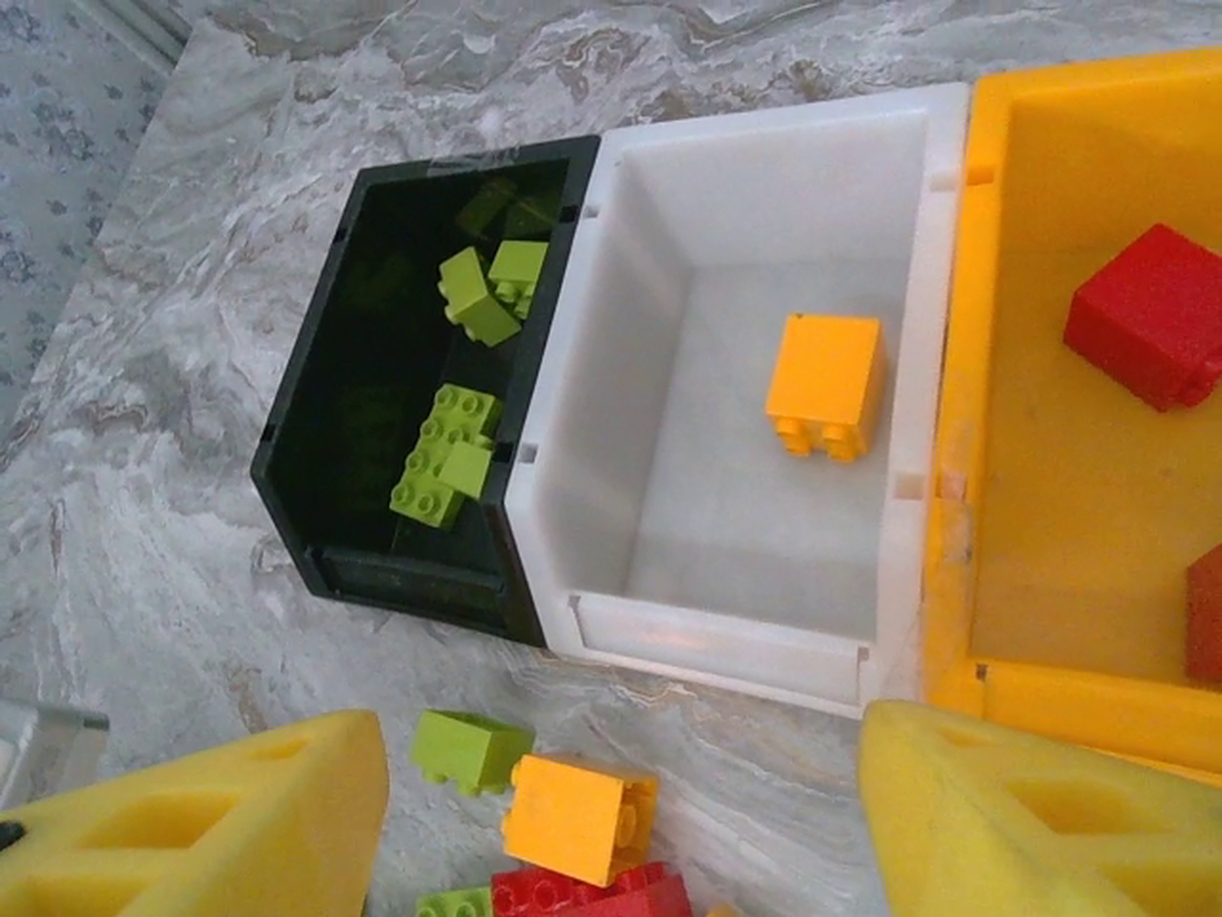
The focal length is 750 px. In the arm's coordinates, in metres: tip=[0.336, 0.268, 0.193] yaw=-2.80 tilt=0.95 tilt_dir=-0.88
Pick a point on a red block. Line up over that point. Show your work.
Red block: at (1146, 316)
Spot straight below the gripper: (856, 771)
Gap right in the image ≈ 0.104 m
Gap up in the image ≈ 0.118 m
Image right, in the arm's axes = (cos(yaw), sin(yaw)) = (cos(-2.80), sin(-2.80)) = (-0.942, -0.335)
Image up, in the arm's axes = (-sin(yaw), cos(yaw)) = (0.335, -0.942)
Move = gap right * image right + gap up * image up = 0.104 * (-0.942, -0.335) + 0.118 * (0.335, -0.942) = (-0.058, -0.146) m
New position = tip + move = (0.336, 0.268) + (-0.058, -0.146) = (0.278, 0.122) m
Length of the move = sqrt((-0.058)^2 + (-0.146)^2) = 0.157 m
Lined up before moving (within 0.02 m)? 0.157 >= 0.02, so no
